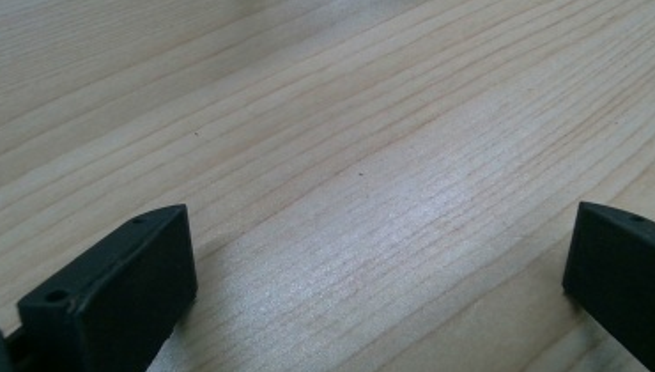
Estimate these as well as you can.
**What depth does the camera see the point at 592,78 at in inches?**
6.5

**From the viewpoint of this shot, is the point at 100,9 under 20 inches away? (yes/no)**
yes

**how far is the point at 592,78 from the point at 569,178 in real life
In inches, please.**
2.2

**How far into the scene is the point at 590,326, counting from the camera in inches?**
4.1

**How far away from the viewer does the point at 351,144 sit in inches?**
6.0

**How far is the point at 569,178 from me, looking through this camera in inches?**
5.6

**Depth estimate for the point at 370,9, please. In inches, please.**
7.4

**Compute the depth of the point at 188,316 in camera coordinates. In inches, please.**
4.0

